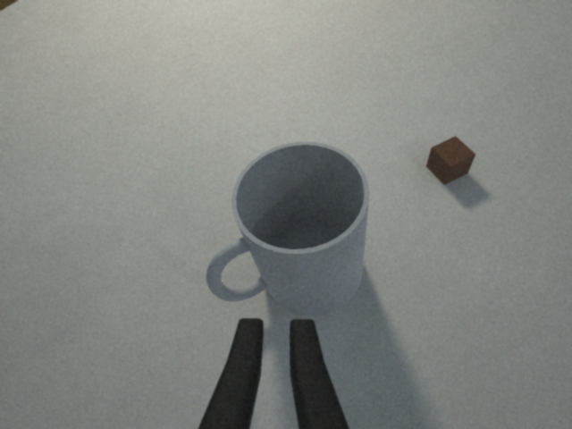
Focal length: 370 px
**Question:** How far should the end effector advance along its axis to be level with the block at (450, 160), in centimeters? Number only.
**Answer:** 22.3

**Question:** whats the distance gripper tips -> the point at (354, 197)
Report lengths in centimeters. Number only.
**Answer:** 15.7

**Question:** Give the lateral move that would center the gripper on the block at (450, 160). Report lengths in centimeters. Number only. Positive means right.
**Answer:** 15.2

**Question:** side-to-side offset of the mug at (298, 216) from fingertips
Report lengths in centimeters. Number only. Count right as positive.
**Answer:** 1.6

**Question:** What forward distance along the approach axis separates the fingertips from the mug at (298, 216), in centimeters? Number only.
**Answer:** 19.3

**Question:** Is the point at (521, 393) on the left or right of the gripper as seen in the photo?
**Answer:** right

